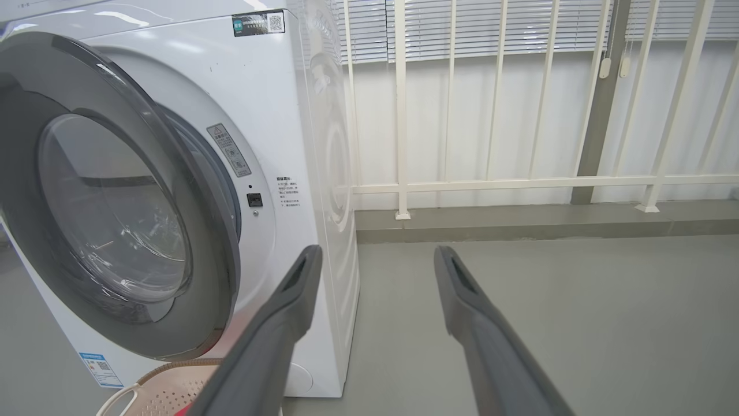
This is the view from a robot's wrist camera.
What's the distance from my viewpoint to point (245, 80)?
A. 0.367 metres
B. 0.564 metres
A
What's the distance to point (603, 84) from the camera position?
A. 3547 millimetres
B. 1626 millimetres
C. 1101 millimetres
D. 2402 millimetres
C
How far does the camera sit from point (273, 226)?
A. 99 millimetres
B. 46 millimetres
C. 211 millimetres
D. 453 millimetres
D
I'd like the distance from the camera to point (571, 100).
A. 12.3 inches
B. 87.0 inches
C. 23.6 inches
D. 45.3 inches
D
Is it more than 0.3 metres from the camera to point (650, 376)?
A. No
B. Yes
B
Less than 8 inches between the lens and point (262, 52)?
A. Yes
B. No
B
